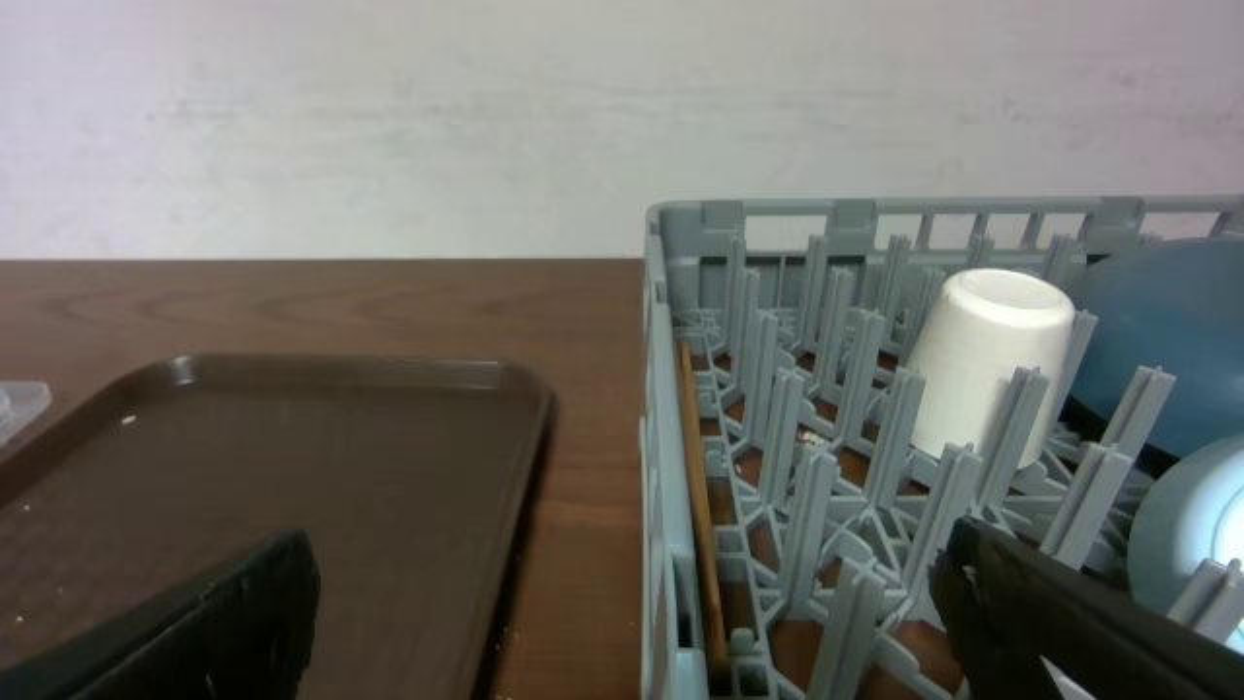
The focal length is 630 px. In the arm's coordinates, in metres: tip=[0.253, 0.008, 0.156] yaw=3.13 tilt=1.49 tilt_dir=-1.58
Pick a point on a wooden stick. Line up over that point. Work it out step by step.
Wooden stick: at (702, 475)
Where the gripper would land: below the picture
Error right in the picture ≈ 0.039 m
Error up in the picture ≈ 0.188 m
Picture right, in the arm's axes = (cos(yaw), sin(yaw)) = (cos(3.13), sin(3.13)) = (-1.000, 0.012)
Picture up, in the arm's axes = (-sin(yaw), cos(yaw)) = (-0.012, -1.000)
Move = error right * picture right + error up * picture up = 0.039 * (-1.000, 0.012) + 0.188 * (-0.012, -1.000) = (-0.041, -0.188) m
Goal = tip + move = (0.253, 0.008) + (-0.041, -0.188) = (0.212, -0.180) m
Distance to move = sqrt((-0.041)^2 + (-0.188)^2) = 0.192 m
Lined up before the move (within 0.02 m)? 0.192 >= 0.02, so no
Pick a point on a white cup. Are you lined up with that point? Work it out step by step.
White cup: at (996, 331)
Where the gripper would land: below the picture
Error right in the picture ≈ 0.171 m
Error up in the picture ≈ 0.188 m
Picture right, in the arm's axes = (cos(yaw), sin(yaw)) = (cos(3.13), sin(3.13)) = (-1.000, 0.012)
Picture up, in the arm's axes = (-sin(yaw), cos(yaw)) = (-0.012, -1.000)
Move = error right * picture right + error up * picture up = 0.171 * (-1.000, 0.012) + 0.188 * (-0.012, -1.000) = (-0.173, -0.186) m
Goal = tip + move = (0.253, 0.008) + (-0.173, -0.186) = (0.080, -0.178) m
Distance to move = sqrt((-0.173)^2 + (-0.186)^2) = 0.254 m
Lined up (within 0.02 m)? 0.254 >= 0.02, so no
